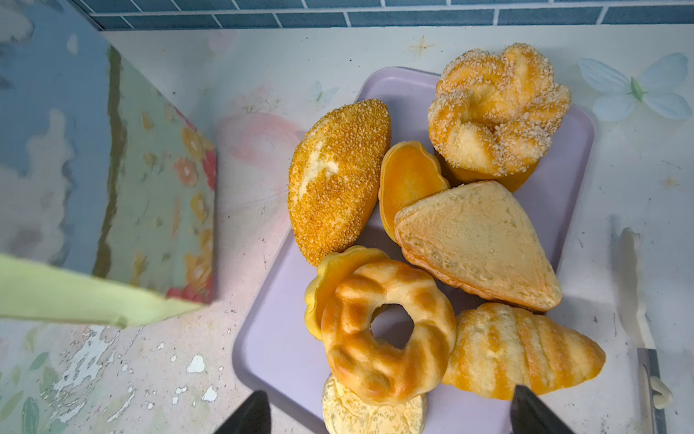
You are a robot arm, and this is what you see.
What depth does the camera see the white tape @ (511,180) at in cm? Can't see any white tape.
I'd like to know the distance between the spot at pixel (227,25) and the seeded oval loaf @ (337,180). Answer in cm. 43.7 centimetres.
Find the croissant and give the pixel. (524,349)
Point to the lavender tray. (274,369)
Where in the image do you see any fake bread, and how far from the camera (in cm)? (477,243), 24.3 centimetres
